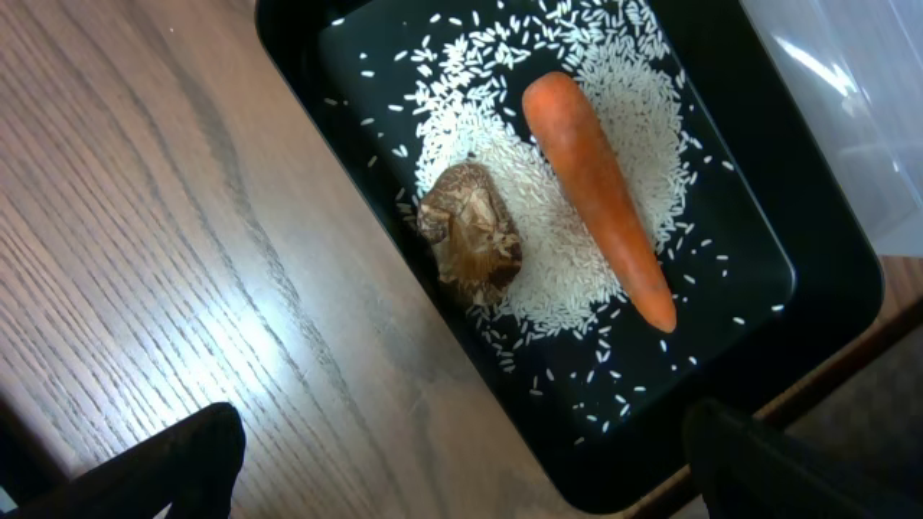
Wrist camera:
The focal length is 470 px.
If the camera wanted to lean toward the shallow black tray at 802,265, which way would it lean, left or right? -> right
Turning the photo 90 degrees so its left edge becomes the bottom, would the smooth tapered orange carrot at 563,120 be below or above the gripper? -> above
